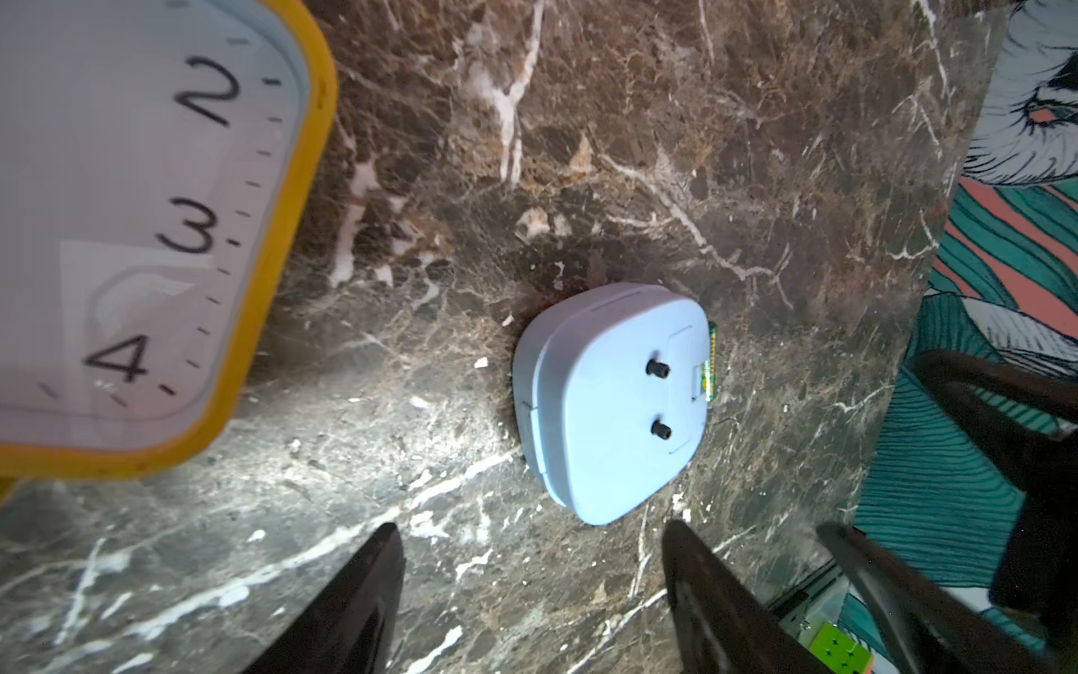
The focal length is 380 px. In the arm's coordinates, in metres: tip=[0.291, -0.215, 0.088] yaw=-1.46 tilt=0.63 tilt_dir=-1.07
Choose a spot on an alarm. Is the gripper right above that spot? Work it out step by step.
Alarm: pixel (170, 106)
Spot straight below the gripper: (429, 422)
Offset right in the picture ≈ -0.058 m
Offset up in the picture ≈ 0.094 m
Picture right, in the arm's axes = (cos(yaw), sin(yaw)) = (cos(-1.46), sin(-1.46)) = (0.111, -0.994)
Picture up, in the arm's axes = (-sin(yaw), cos(yaw)) = (0.994, 0.111)
Move = offset right * picture right + offset up * picture up = -0.058 * (0.111, -0.994) + 0.094 * (0.994, 0.111) = (0.087, 0.068) m
Goal = tip + move = (0.291, -0.215) + (0.087, 0.068) = (0.378, -0.147) m
Distance to move = sqrt(0.087^2 + 0.068^2) = 0.110 m
Lined up (within 0.02 m)? 0.110 >= 0.02, so no
